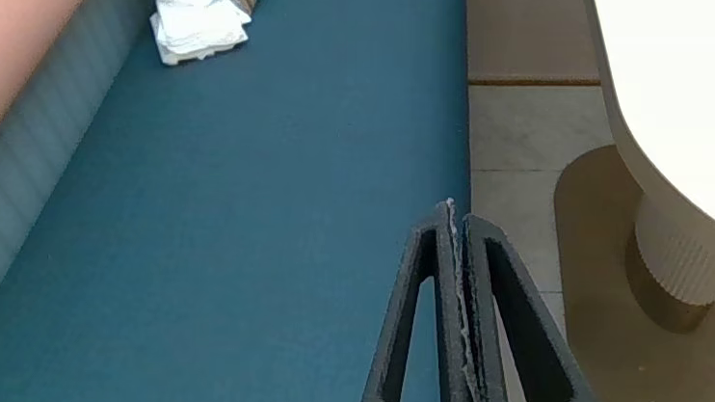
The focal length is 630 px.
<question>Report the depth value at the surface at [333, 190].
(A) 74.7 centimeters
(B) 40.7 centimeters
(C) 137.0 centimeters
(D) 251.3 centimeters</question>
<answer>(A)</answer>
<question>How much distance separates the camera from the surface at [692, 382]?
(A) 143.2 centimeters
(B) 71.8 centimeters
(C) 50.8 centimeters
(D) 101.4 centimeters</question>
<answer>(D)</answer>
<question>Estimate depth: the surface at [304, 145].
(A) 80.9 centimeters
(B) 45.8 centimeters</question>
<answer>(A)</answer>
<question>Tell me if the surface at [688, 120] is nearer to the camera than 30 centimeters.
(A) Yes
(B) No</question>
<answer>(B)</answer>
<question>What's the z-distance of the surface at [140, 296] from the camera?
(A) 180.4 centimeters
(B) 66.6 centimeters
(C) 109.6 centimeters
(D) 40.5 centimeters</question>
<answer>(B)</answer>
